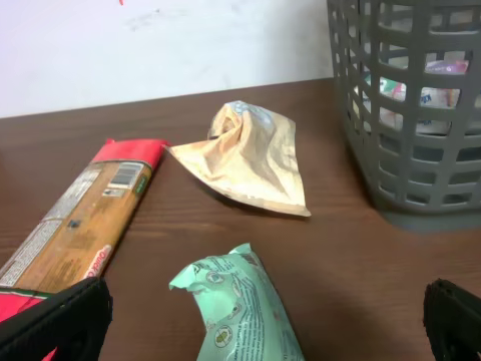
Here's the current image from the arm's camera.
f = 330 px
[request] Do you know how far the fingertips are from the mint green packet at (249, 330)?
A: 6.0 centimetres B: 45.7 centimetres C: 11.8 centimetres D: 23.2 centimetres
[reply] C
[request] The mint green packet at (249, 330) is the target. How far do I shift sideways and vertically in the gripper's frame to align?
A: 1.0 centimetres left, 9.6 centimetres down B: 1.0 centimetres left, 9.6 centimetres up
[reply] A
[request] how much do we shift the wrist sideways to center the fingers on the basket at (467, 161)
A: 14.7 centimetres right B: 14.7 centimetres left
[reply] A
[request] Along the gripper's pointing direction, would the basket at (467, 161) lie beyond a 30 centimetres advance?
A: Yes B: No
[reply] B
